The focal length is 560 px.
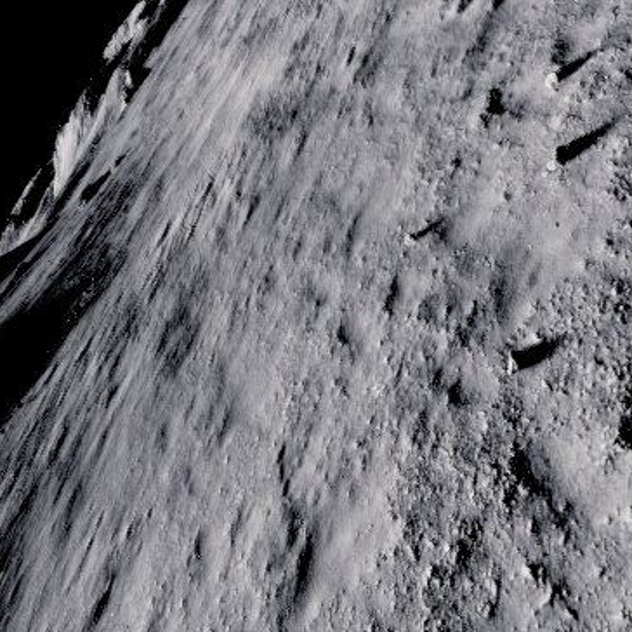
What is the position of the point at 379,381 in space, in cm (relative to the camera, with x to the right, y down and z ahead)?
(85, 89, 736)

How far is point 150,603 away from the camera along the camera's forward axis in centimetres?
896

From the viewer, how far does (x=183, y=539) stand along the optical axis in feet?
30.3

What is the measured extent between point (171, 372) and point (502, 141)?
9458 mm

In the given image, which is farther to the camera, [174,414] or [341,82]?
[341,82]

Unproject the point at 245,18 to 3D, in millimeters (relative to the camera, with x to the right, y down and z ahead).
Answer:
(-4824, -20330, 40040)

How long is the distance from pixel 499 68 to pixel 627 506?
7289mm

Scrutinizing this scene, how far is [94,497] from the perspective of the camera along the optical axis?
13.4m

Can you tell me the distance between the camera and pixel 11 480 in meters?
19.7

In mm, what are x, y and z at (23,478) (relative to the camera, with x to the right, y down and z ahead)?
(-9968, 5594, 18730)

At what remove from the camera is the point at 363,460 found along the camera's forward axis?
22.3ft

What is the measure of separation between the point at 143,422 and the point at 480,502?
33.5ft

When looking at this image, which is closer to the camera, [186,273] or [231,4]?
[186,273]

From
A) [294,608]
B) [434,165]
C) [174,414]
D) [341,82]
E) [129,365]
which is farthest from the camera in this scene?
[129,365]

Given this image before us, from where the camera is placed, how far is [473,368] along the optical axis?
6.19 m

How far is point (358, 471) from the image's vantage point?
676 cm

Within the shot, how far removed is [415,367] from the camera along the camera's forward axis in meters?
6.95

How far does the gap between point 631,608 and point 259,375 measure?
7.22 m

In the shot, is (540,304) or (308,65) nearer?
(540,304)

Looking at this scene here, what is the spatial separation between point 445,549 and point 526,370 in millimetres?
1967

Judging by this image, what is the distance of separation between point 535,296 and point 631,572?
2.97 m

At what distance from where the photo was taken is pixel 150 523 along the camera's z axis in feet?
34.4

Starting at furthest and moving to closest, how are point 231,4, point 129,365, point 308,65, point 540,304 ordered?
point 231,4 > point 308,65 > point 129,365 > point 540,304
